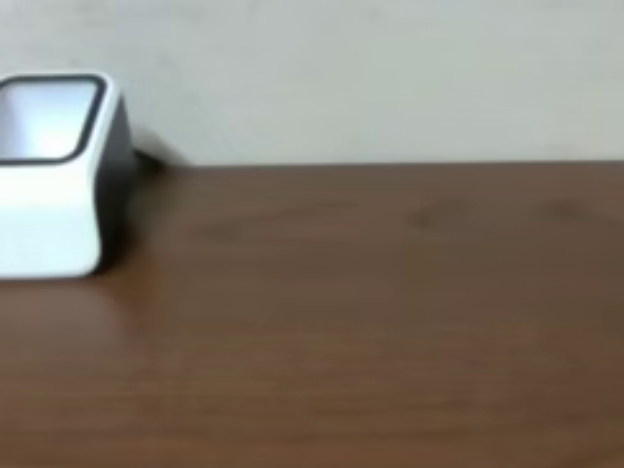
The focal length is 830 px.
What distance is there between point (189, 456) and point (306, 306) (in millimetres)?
121

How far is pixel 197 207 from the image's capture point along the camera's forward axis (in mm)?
569

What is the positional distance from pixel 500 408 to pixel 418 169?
10.62 inches

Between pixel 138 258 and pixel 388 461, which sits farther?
pixel 138 258

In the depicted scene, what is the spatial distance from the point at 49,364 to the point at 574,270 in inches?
11.11

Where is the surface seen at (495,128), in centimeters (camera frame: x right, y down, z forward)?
(13.2, -7.6, 58.6)

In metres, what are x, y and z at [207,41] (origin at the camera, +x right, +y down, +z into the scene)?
(-0.068, -0.130, 0.586)

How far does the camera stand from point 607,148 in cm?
58.1

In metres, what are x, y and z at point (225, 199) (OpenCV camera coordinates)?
(-0.056, -0.023, 0.578)

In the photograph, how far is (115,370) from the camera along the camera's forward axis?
41.4 cm

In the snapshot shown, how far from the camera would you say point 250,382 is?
39.5 cm

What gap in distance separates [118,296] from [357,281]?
0.132 metres

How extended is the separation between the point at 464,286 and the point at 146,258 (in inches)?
7.55

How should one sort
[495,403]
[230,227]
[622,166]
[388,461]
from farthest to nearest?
[622,166], [230,227], [495,403], [388,461]

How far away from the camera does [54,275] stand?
19.48 inches

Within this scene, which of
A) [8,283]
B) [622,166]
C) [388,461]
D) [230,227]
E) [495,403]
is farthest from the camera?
[622,166]

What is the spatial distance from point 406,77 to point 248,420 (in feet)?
0.977

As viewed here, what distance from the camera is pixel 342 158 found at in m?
0.611

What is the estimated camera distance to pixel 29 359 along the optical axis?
0.428 metres

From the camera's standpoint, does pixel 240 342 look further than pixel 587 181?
No

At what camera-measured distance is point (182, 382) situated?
1.314ft

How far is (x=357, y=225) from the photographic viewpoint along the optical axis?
52.8 cm

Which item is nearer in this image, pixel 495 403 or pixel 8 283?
pixel 495 403
